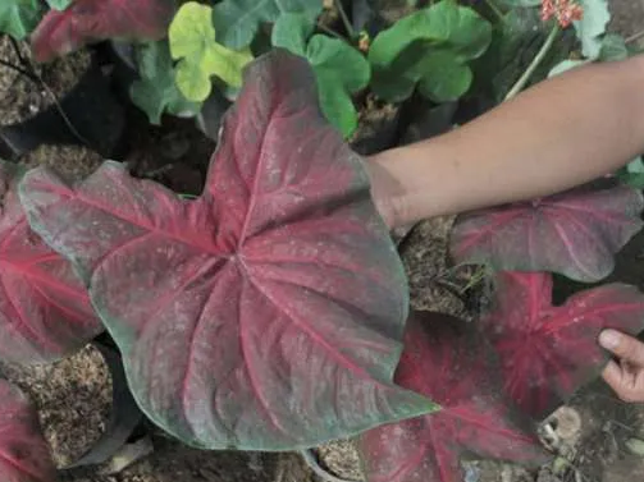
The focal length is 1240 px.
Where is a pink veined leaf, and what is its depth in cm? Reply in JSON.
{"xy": [247, 278], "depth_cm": 113.3}
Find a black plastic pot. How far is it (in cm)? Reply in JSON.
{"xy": [74, 119], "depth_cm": 168.6}
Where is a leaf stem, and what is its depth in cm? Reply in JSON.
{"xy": [534, 63], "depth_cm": 144.5}
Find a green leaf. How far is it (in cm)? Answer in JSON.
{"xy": [338, 79], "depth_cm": 139.0}
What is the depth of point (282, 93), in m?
1.117
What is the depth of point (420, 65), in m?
1.441
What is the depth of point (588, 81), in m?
1.288
